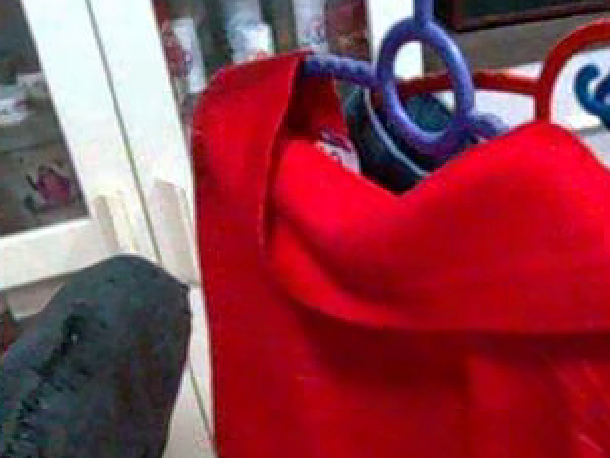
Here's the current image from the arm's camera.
Where along the depth axis is the spot at pixel (441, 381), counting from the camera?

0.235 m

Checking: how far is the spot at pixel (18, 435) from my camera right now?

0.066 m

From this vantage point, how far off is the spot at pixel (123, 383)?

0.080 m

Give an estimate of the distance between the spot at pixel (441, 381) and the spot at pixel (123, 383).

0.169 m

How far is the spot at pixel (539, 233) from where the picture was taken?

0.188 m

How far apart, point to point, are the spot at pixel (239, 40) and the spot at pixel (539, 233)?

0.774 m

I need to know: is the spot at pixel (324, 46) over 0.4 m from the camera?

Yep

What's the straight distance from the spot at pixel (18, 435) over to the spot at pixel (87, 328)?

0.015 m

